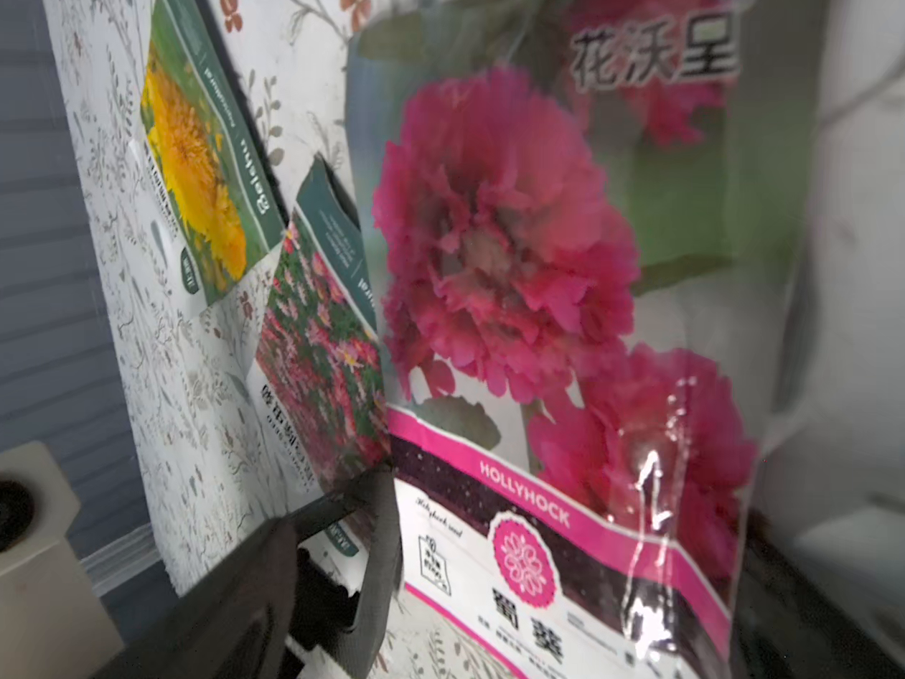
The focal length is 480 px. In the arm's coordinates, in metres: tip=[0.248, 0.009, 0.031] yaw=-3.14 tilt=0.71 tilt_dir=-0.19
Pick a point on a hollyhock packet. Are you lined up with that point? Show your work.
Hollyhock packet: at (582, 115)
Going straight down, the gripper lands at: (561, 496)
Error right in the image ≈ -0.003 m
Error up in the image ≈ 0.076 m
Image right, in the arm's axes = (cos(yaw), sin(yaw)) = (cos(-3.14), sin(-3.14)) = (-1.000, -0.002)
Image up, in the arm's axes = (-sin(yaw), cos(yaw)) = (0.002, -1.000)
Move = error right · image right + error up · image up = -0.003 · (-1.000, -0.002) + 0.076 · (0.002, -1.000) = (0.003, -0.076) m
New position = tip + move = (0.248, 0.009) + (0.003, -0.076) = (0.251, -0.067) m
Distance to move = √(0.003² + (-0.076)²) = 0.076 m
Lined up (within 0.02 m)? 0.076 ≥ 0.02, so no
